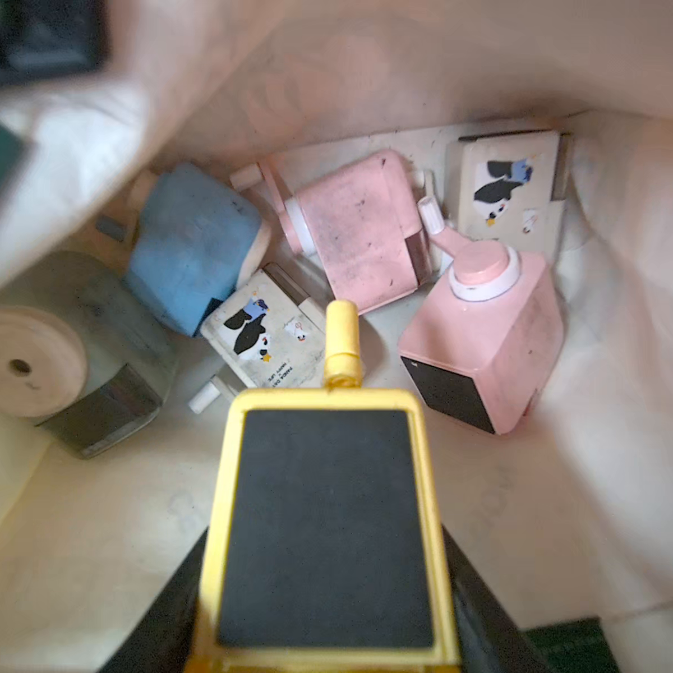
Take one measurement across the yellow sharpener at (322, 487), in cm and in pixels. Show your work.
Real size ≈ 4.3 cm
Endpoints: (216, 487), (434, 487)
Size in the image = 434 - 216 = 218 px
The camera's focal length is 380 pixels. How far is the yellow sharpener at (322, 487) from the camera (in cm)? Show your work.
Depth = focal length × real size / size in the image = 380 × 4.3 / 218 = 7.5 cm
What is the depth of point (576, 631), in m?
0.14
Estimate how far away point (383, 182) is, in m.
0.21
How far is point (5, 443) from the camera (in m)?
0.17
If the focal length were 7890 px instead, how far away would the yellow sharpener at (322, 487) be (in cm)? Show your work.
Depth = focal length × real size / size in the image = 7890 × 4.3 / 218 = 155.6 cm
